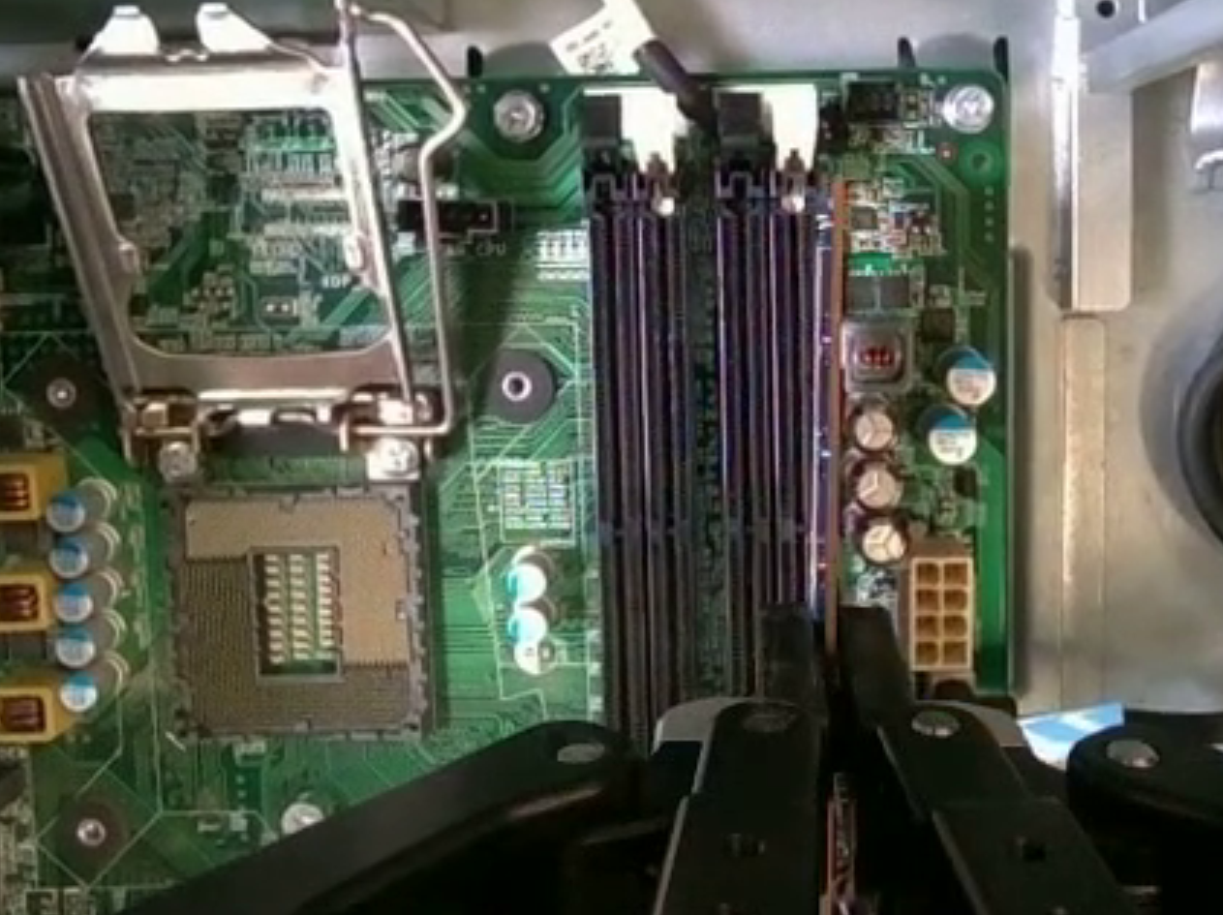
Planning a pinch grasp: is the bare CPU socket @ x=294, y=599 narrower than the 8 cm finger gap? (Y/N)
Y
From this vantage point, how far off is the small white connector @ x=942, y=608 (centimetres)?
17.9 cm
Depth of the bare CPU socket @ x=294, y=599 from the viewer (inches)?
7.4 in
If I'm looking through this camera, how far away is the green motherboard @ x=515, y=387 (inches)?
7.3 in
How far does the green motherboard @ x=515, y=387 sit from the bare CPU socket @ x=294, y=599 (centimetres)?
5.1 cm
